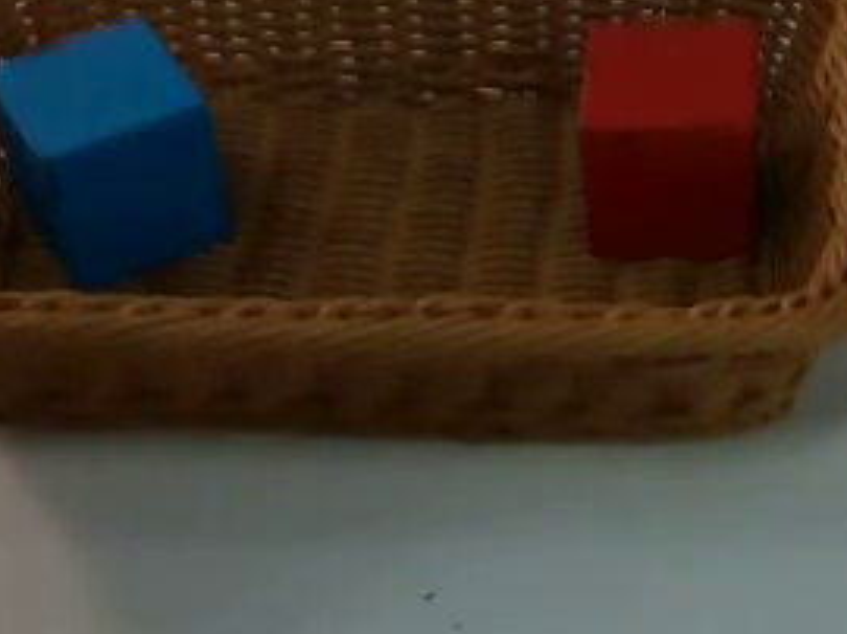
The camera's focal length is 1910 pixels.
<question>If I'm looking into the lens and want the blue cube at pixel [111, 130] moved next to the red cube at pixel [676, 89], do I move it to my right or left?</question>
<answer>Left.</answer>
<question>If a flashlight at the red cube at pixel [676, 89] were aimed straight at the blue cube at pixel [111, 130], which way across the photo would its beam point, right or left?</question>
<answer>Left.</answer>
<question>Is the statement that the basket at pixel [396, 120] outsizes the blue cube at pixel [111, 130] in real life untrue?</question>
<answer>No.</answer>
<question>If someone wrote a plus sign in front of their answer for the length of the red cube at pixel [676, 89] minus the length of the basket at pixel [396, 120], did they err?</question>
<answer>Yes.</answer>
